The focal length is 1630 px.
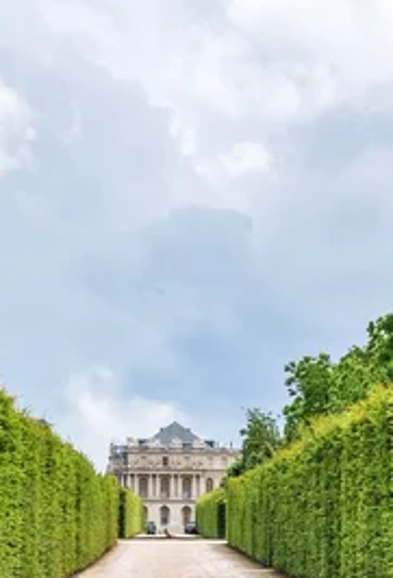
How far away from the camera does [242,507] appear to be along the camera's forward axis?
76675 millimetres

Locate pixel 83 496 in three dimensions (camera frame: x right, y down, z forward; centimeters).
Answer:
(-408, 748, 5840)

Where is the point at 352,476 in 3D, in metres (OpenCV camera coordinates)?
(3.85, 4.62, 39.89)

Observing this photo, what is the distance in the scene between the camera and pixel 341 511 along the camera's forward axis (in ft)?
135

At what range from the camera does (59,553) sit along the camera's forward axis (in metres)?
49.1

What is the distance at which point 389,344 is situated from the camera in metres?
62.9

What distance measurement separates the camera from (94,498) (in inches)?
2537

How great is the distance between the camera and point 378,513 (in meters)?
36.3

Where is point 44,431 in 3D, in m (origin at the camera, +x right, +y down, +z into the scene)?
(-4.19, 3.91, 44.65)

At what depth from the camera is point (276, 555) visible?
193 feet

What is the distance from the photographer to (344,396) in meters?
71.4

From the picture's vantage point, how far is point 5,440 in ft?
120
